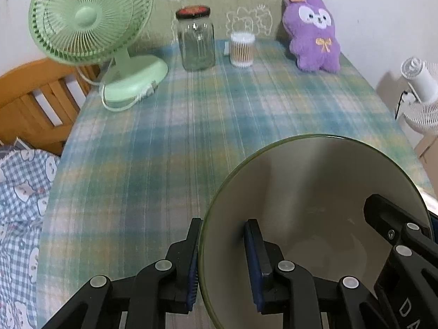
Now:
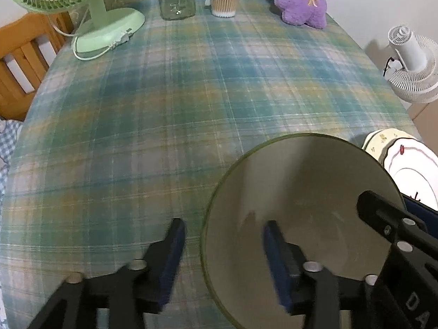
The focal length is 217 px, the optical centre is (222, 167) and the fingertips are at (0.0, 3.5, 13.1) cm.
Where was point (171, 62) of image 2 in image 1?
[193, 120]
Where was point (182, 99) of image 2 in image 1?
[204, 160]
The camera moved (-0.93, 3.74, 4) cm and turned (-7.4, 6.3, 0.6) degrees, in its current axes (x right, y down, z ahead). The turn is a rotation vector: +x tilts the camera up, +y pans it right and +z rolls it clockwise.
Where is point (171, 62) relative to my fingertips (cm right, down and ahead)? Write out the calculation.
Match in image 1: (193, 120)
Lens distortion: too large to triangulate
Estimated depth ≈ 29.5 cm
Right of the camera ≈ -7.9 cm
Down from the camera ≈ -16.0 cm
Offset = (right, down, depth) − fingertips = (-7.9, -16.0, 29.5) − (0.0, 3.5, 13.1) = (-7.9, -19.5, 16.4) cm
Between the fingers? no
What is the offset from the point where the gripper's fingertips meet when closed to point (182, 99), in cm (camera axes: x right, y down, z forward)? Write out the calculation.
Match in image 1: (204, 160)
Lens distortion: too large to triangulate
Estimated depth ≈ 26.0 cm
Right of the camera ≈ -5.1 cm
Down from the camera ≈ -8.5 cm
Offset = (right, down, depth) − fingertips = (-5.1, -8.5, 26.0) − (0.0, 3.5, 13.1) = (-5.1, -12.0, 12.9) cm
Between the fingers? no
